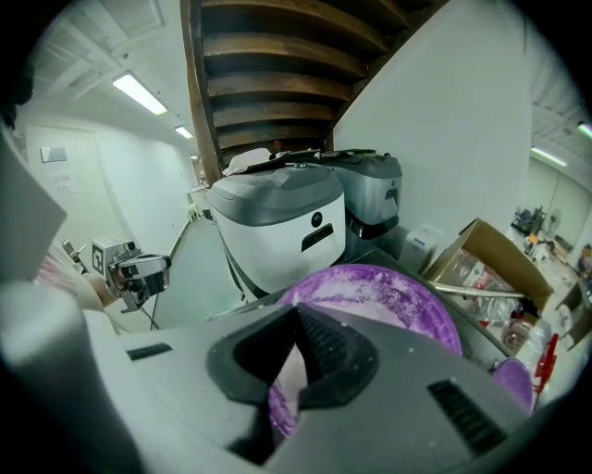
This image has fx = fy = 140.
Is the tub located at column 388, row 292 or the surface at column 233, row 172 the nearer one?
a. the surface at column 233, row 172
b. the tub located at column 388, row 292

b

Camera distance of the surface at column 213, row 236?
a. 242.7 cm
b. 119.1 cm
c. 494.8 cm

a

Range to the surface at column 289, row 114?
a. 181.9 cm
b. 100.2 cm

b

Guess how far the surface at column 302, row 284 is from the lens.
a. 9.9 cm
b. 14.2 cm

b

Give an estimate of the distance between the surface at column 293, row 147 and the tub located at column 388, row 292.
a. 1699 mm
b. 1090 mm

a

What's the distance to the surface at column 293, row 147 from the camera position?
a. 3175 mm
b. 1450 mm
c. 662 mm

b

